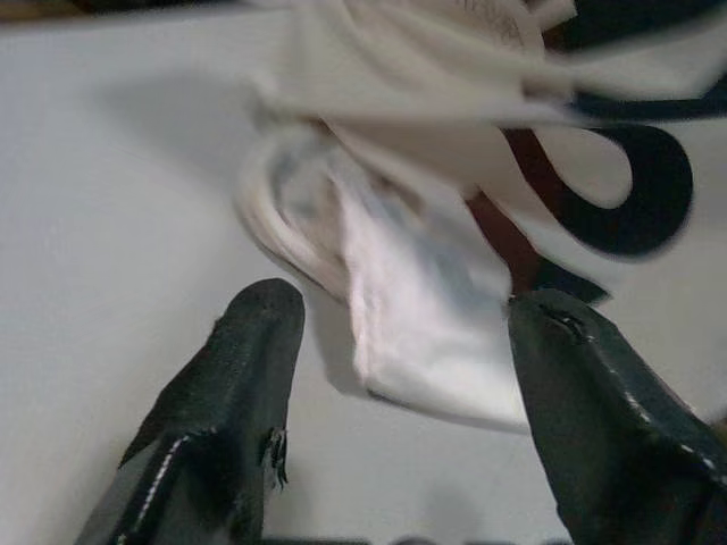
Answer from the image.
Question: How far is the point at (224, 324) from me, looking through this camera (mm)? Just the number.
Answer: 77

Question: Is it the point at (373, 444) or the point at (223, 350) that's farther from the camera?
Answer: point at (373, 444)

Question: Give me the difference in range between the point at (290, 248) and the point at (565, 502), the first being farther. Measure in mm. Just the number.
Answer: 138

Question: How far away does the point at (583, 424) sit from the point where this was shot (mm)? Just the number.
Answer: 69

